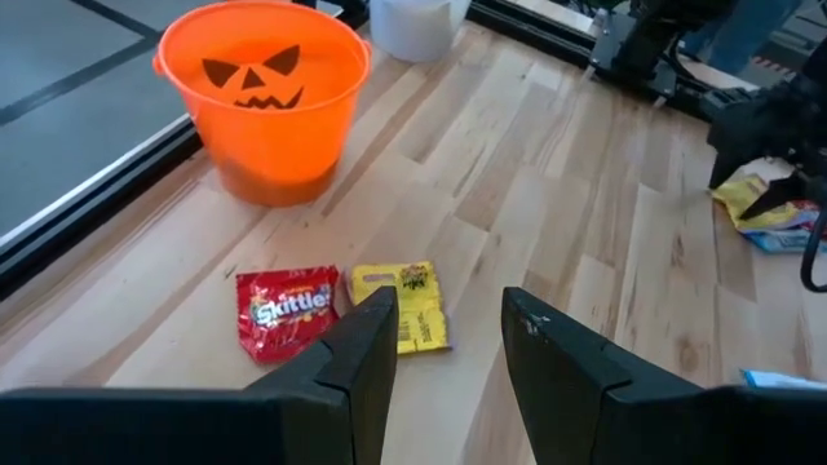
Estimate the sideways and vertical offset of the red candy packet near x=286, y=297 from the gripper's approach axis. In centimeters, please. left: 10.7, then down: 9.3
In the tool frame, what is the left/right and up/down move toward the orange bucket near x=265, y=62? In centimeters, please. left: 14.8, then up: 7.5
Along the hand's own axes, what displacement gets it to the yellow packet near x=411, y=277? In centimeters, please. left: 1.5, then down: 9.1, then forward: 21.0
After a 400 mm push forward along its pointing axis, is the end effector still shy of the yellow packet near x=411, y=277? Nope
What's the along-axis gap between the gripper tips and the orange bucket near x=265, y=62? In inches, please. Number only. 12.3
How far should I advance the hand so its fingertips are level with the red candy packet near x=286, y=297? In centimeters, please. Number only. 17.8
